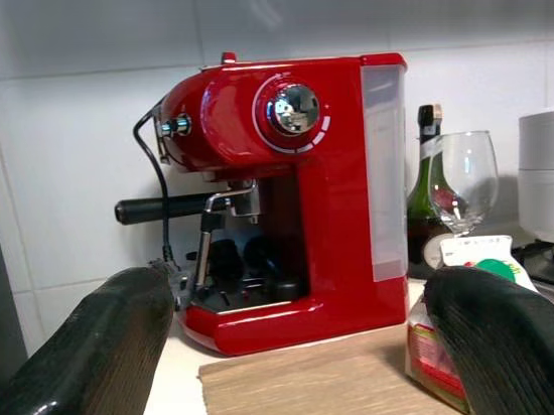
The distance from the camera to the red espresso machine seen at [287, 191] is 43.0 centimetres.
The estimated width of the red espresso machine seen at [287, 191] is 31.3 centimetres.
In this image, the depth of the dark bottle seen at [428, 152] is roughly 57.3 centimetres.
